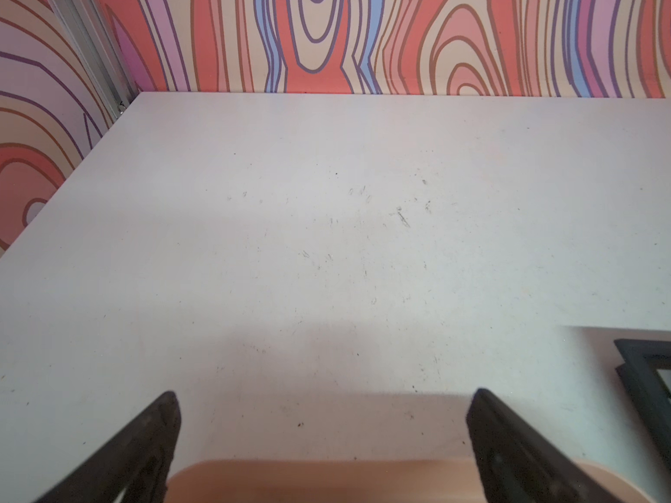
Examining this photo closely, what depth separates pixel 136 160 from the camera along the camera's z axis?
11.08 inches

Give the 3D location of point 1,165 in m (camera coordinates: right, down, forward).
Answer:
(-0.310, -0.074, 0.252)

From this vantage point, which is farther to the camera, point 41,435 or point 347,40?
point 347,40

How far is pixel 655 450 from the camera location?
152 millimetres

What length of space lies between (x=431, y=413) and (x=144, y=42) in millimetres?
486

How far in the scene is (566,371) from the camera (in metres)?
0.174

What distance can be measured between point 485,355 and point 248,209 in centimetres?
19.7

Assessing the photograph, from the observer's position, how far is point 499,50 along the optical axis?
0.377 m

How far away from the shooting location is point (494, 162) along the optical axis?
0.965 feet

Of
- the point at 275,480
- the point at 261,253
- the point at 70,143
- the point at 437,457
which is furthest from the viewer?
the point at 70,143

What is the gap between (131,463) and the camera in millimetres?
70

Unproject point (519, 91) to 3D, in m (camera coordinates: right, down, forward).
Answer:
(0.250, -0.205, 0.408)

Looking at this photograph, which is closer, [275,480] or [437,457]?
[275,480]

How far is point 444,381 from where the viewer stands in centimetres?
16.8

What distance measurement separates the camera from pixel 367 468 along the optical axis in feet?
0.419

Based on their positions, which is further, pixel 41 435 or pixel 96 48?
pixel 96 48

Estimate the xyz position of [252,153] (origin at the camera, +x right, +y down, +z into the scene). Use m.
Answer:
(-0.085, -0.094, 0.292)

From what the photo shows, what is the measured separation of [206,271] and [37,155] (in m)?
0.254

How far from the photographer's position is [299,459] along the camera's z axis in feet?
0.469

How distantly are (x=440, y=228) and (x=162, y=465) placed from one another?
21.9cm

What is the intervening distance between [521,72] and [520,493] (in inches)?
18.27

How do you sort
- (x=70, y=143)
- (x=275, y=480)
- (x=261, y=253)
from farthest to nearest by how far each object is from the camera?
(x=70, y=143) > (x=261, y=253) > (x=275, y=480)

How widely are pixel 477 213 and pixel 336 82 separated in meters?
0.264
